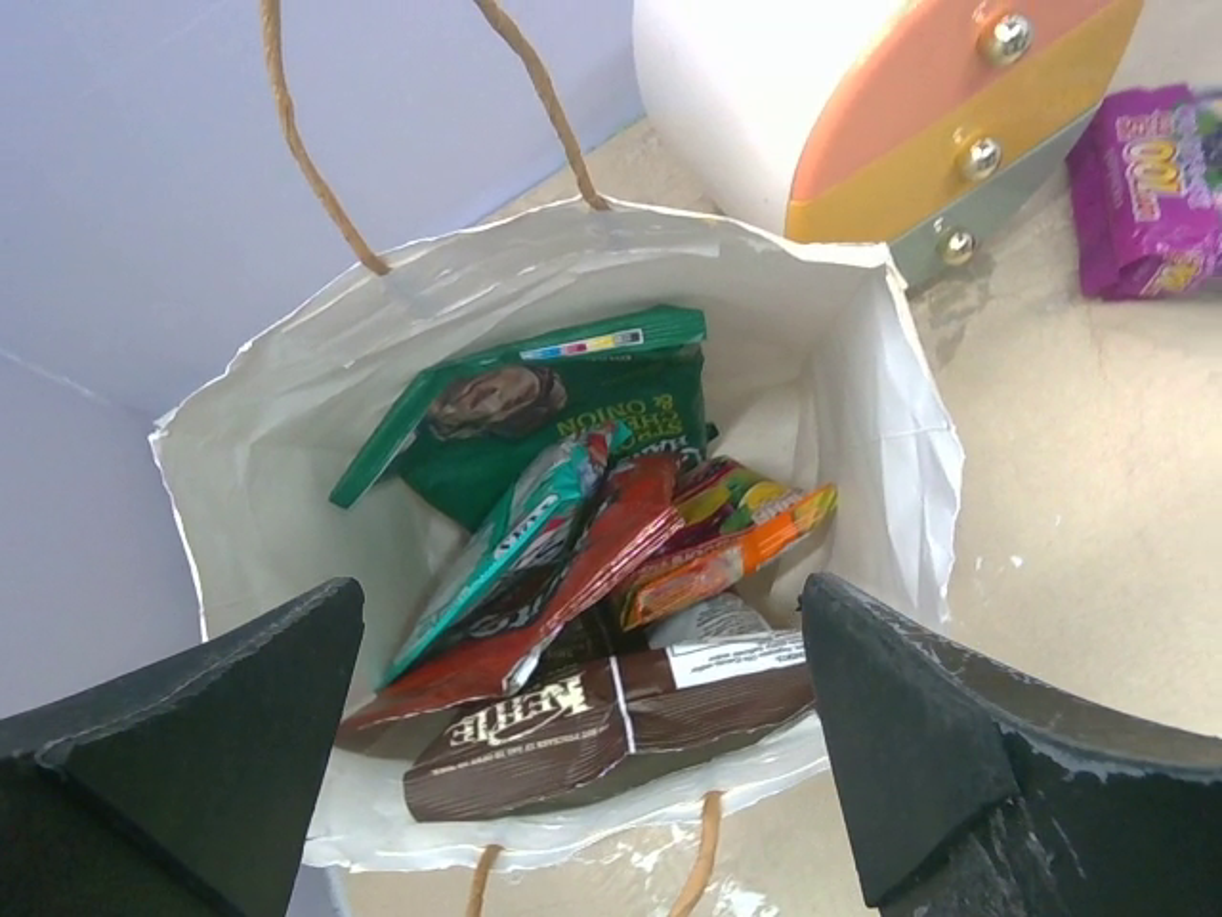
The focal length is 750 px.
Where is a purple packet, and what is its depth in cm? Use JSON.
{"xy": [1148, 220], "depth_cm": 44.9}
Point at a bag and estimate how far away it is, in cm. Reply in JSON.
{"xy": [294, 390], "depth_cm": 28.7}
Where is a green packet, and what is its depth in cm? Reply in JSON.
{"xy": [478, 415], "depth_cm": 39.3}
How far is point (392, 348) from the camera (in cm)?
29.7
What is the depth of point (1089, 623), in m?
0.435
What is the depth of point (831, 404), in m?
0.375
